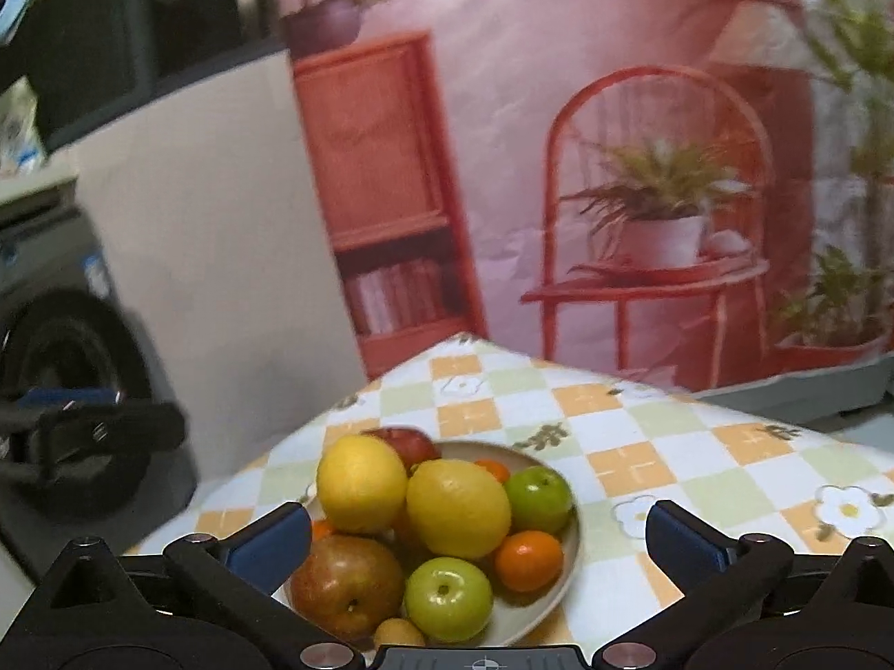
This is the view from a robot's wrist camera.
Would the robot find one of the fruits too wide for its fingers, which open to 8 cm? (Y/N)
N

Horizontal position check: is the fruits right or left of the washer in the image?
right

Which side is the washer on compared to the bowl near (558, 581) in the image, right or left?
left

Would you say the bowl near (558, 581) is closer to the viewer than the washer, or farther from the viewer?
closer

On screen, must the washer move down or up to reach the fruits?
down

